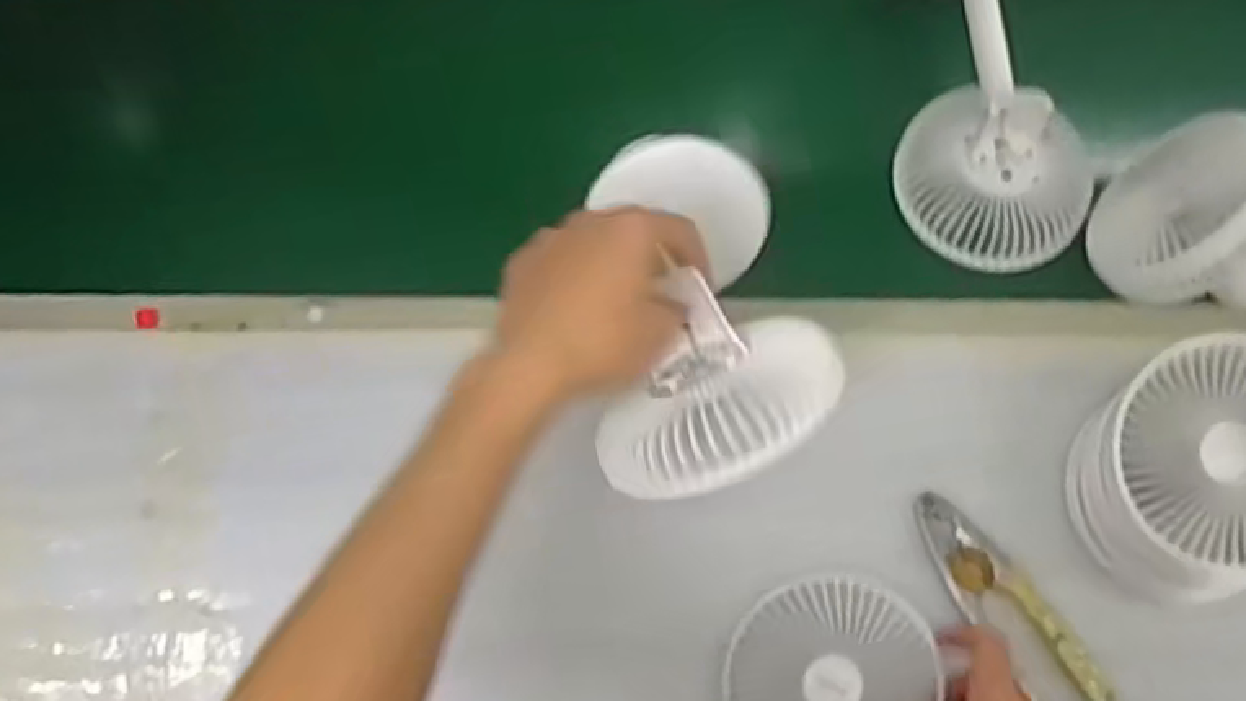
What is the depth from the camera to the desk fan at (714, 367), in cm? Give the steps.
Opposite edges: (685, 134), (685, 500)
True size parallel to the image plane: about 20.4 cm
Apparent size = 500 - 134 = 366 px
Focal length: about 1060 px
Depth = focal length * true size / apparent size = 1060 * 20.4 / 366 = 59.1 cm
